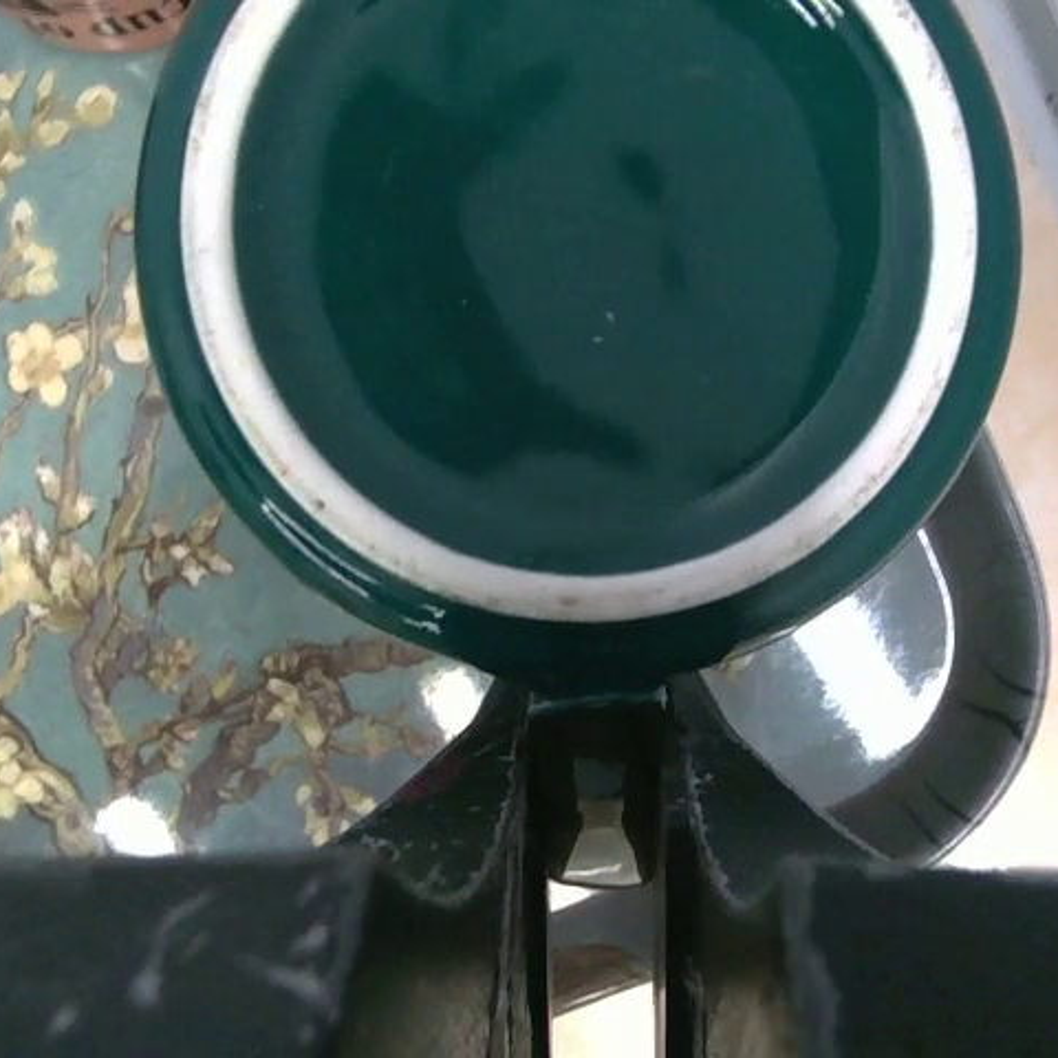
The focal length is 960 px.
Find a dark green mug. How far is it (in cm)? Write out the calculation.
Position in the image: (583, 247)
Opposite edges: (155, 348), (1006, 348)
Size in the image = 1006 - 155 = 851 px
True size ≈ 8.1 cm
Distance from the camera = focal length · true size / size in the image = 960 · 8.1 / 851 = 9.1 cm
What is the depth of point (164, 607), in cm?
17.7
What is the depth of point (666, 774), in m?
0.098
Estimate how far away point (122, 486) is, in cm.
17.7
